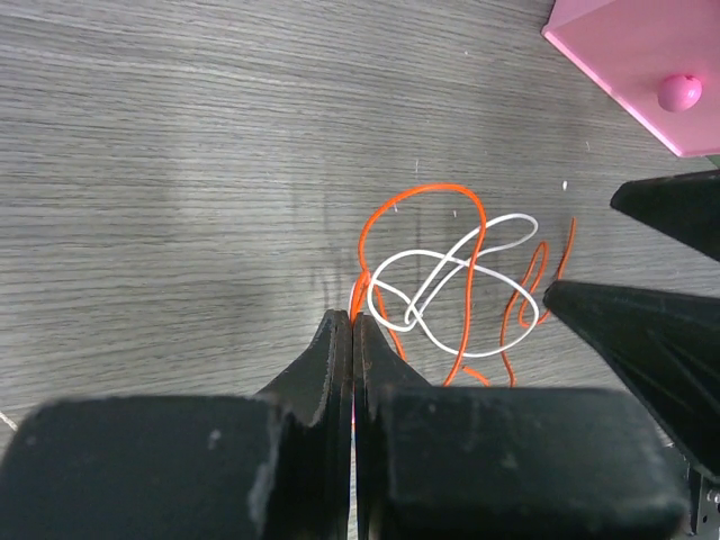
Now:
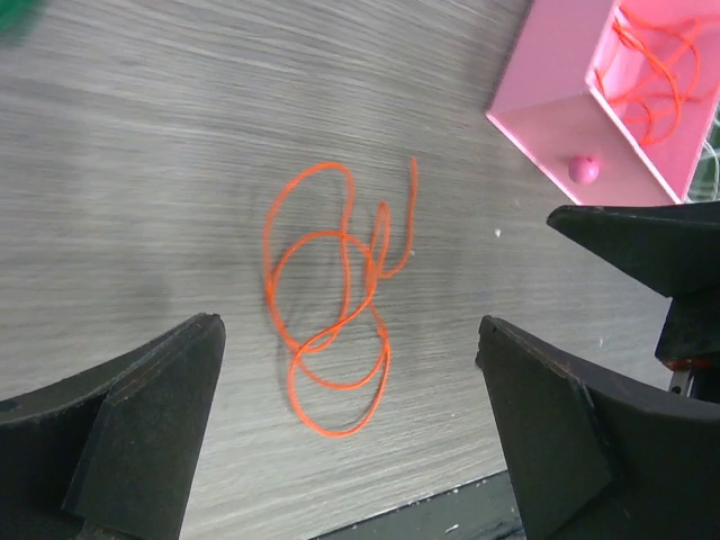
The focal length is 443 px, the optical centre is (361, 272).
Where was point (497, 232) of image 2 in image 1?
[564, 184]
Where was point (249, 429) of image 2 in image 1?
hidden
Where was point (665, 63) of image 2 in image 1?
out of view
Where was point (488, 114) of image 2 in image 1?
[546, 32]
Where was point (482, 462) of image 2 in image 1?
hidden
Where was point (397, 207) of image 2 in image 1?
[432, 156]
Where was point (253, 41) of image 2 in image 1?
out of view
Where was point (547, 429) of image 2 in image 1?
on the gripper
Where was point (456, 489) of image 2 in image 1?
hidden
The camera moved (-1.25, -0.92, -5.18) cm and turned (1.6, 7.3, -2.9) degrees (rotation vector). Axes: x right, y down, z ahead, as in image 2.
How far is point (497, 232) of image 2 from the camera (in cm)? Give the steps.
Same point in image 1: (564, 184)
Lens distortion: small
Without the rotation = (564, 184) rotated by (-1.6, -7.3, 2.9) degrees = (502, 209)
Shift in y = 209 - 232 = -23 px
Pixels from centre = 209 - 272 = -63 px
Depth = (focal length * move down - pixels from centre * move ahead) / shift = (443 * (-0.92) - (-63) * (-5.18)) / (-23) = (-407.56 - 326.34) / (-23) = -733.9 / (-23) = 31.9 cm
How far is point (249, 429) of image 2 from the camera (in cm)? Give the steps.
Same point in image 1: hidden, so can't triangulate
Estimated depth: about 23.0 cm
